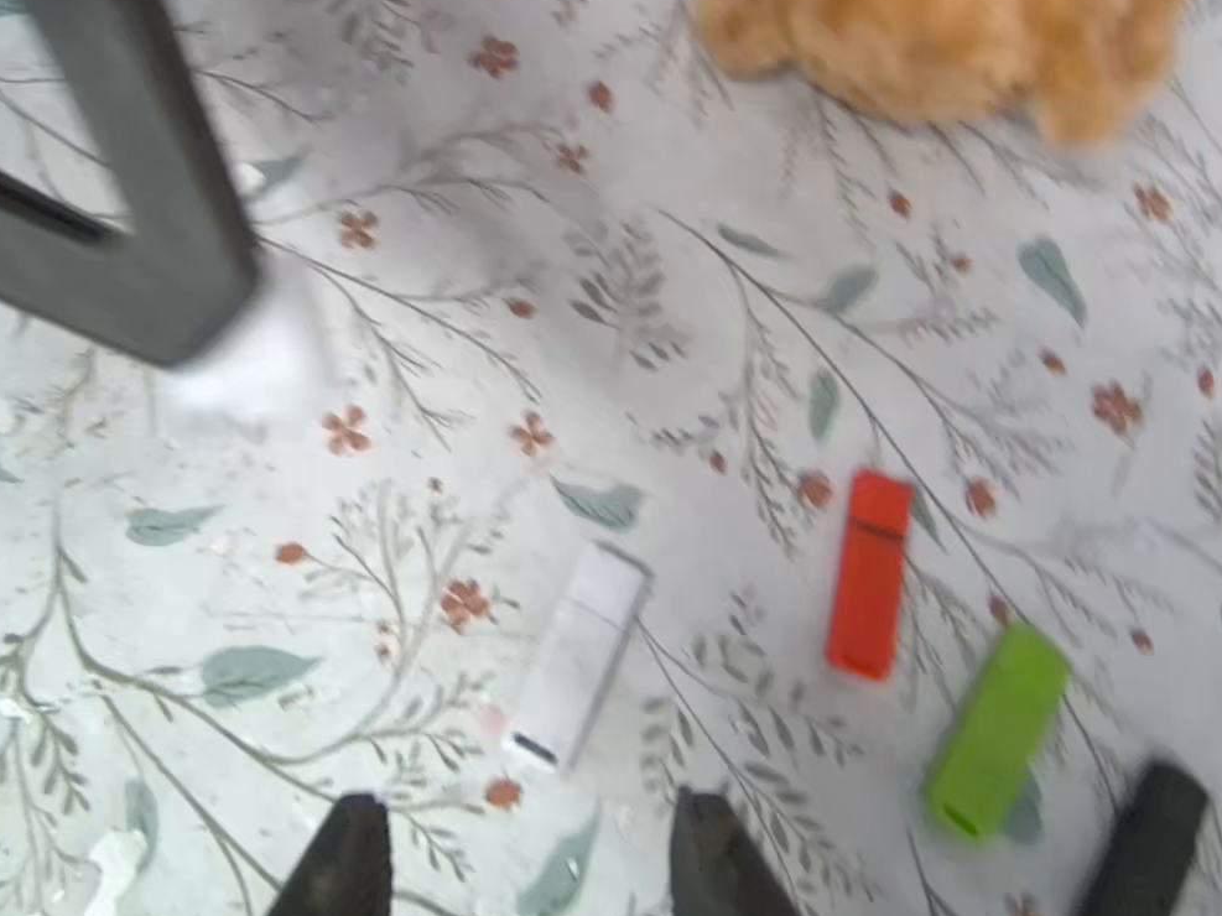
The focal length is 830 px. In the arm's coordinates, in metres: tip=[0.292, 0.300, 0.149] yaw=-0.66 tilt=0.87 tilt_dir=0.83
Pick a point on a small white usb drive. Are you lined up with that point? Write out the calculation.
Small white usb drive: at (593, 617)
Going straight down, the gripper lands at: (487, 790)
Offset right in the image ≈ 0.027 m
Offset up in the image ≈ 0.041 m
Image right, in the arm's axes = (cos(yaw), sin(yaw)) = (cos(-0.66), sin(-0.66)) = (0.790, -0.613)
Image up, in the arm's axes = (-sin(yaw), cos(yaw)) = (0.613, 0.790)
Move = offset right · image right + offset up · image up = 0.027 · (0.790, -0.613) + 0.041 · (0.613, 0.790) = (0.046, 0.016) m
Target = tip + move = (0.292, 0.300) + (0.046, 0.016) = (0.338, 0.316) m
Length of the move = √(0.046² + 0.016²) = 0.049 m
Lined up (within 0.02 m)? 0.049 ≥ 0.02, so no
